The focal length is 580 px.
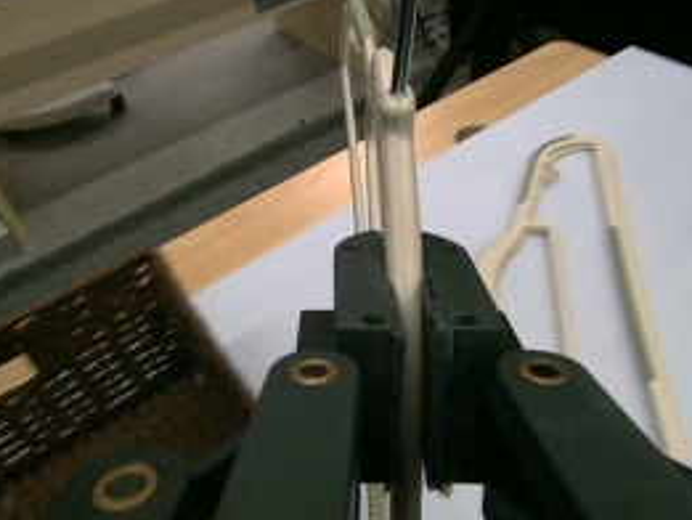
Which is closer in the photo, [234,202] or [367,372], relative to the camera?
[367,372]

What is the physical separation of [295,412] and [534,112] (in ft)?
2.03

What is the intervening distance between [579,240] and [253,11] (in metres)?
1.28

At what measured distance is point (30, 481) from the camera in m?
0.37

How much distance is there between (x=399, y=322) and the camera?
0.09 m

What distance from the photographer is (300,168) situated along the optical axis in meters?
1.59

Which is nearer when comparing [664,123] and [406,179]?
[406,179]

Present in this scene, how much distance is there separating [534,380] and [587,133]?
0.58 m

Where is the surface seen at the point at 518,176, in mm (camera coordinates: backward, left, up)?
(-549, -164, 80)

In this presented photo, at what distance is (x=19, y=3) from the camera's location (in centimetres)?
118.1

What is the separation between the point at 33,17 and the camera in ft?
3.96

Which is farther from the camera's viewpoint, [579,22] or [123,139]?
[123,139]

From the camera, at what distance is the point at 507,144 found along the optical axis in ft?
1.92

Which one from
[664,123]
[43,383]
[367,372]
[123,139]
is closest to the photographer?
[367,372]

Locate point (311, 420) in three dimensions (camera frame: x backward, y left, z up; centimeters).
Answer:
(-6.4, 0.4, -1.8)

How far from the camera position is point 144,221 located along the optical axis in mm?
1490

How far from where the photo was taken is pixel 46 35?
1244mm

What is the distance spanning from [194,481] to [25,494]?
379mm

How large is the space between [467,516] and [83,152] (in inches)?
67.22

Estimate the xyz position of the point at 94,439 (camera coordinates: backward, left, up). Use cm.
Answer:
(-38.8, 17.0, -12.1)

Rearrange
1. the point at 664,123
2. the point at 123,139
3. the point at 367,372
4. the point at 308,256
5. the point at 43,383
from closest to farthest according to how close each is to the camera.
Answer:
the point at 367,372, the point at 43,383, the point at 308,256, the point at 664,123, the point at 123,139

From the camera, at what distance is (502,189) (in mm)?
539

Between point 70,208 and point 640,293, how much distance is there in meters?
1.49
